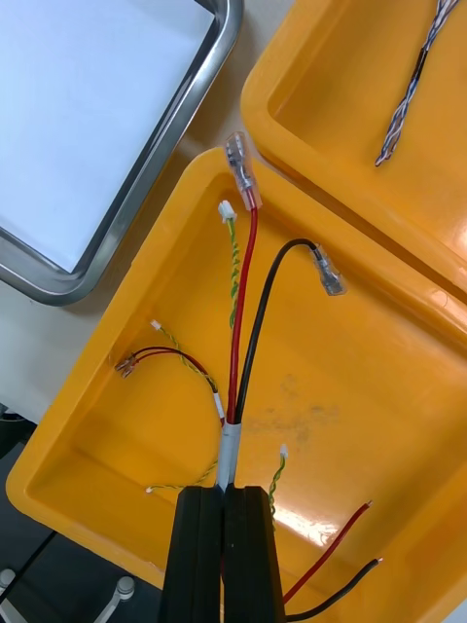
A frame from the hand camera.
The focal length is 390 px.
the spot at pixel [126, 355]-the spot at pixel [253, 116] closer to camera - the spot at pixel [253, 116]
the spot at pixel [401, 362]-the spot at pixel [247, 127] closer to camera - the spot at pixel [247, 127]
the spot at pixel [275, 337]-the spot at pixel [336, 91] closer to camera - the spot at pixel [336, 91]
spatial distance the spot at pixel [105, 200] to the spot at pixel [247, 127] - 5.1 in
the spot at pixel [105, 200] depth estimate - 11.4 in
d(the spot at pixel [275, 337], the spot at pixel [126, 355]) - 4.9 in
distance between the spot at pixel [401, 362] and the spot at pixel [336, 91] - 8.4 in
